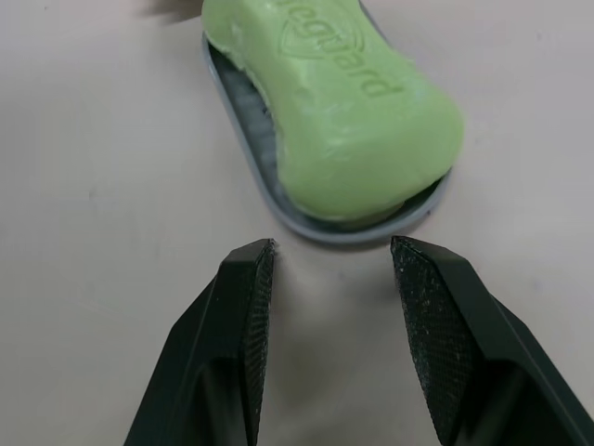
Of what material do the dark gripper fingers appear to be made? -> They appear to be made of black plastic.
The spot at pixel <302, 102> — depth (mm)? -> It's roughly 87 mm from the lens.
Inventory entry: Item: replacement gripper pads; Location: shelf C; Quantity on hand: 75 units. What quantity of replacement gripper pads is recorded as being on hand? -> The recorded quantity on hand is 75 units.
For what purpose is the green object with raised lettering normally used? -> It is normally used for washing the skin.
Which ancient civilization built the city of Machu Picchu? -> The Inca civilization built Machu Picchu.
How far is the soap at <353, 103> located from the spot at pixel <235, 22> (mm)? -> Straight line: 53 mm.
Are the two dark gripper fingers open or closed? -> The gripper fingers are open, with a clear gap between them.
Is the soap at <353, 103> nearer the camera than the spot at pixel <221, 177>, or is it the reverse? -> The soap at <353, 103> sits closer.
